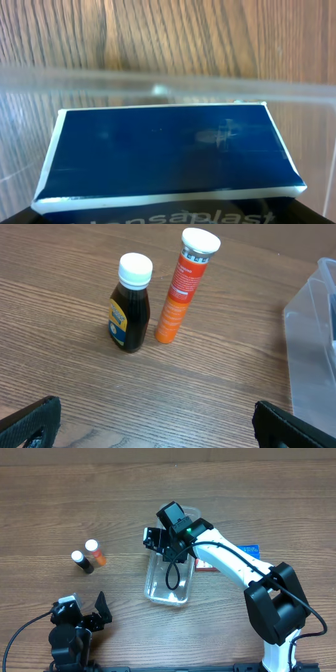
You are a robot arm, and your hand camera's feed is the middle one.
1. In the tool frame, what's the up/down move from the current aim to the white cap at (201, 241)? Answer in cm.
Up by 7.0 cm.
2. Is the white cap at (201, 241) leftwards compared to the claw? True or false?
False.
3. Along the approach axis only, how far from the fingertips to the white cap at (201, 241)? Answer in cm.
About 11.8 cm.
